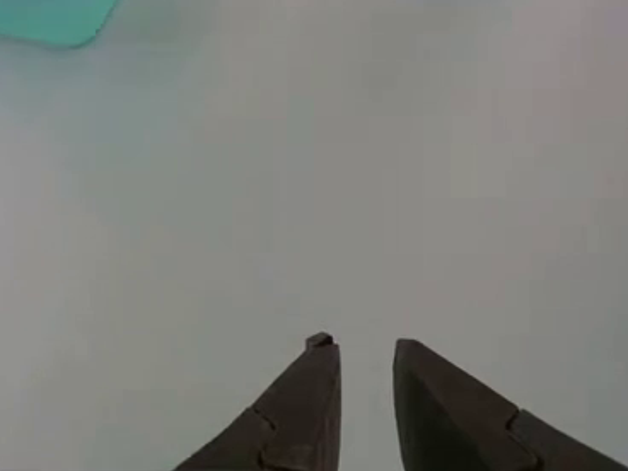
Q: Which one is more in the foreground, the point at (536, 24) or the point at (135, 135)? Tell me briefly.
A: Going with the point at (135, 135).
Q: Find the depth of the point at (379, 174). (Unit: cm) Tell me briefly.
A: Roughly 31.7 cm.
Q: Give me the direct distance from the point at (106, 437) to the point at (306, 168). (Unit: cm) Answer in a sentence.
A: They're about 17.2 cm apart.
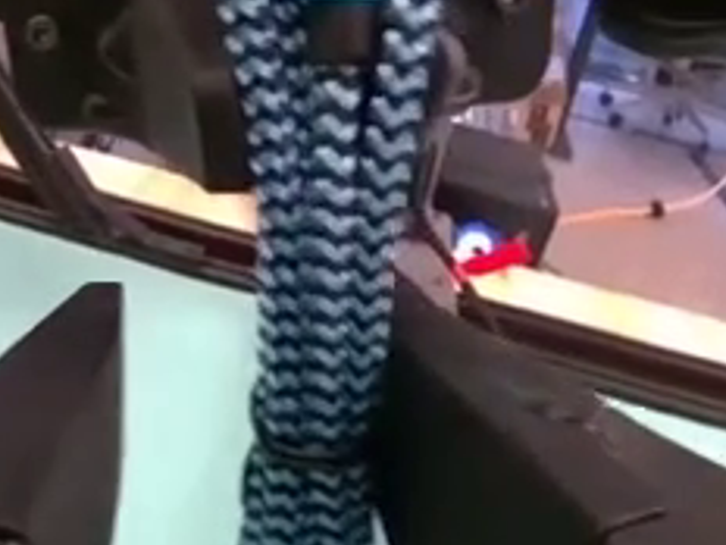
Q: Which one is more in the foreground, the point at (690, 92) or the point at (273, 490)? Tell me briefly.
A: Going with the point at (273, 490).
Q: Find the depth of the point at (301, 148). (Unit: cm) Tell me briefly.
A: Roughly 8.0 cm.
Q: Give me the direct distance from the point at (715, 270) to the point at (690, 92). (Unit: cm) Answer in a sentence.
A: They're about 150.3 cm apart.
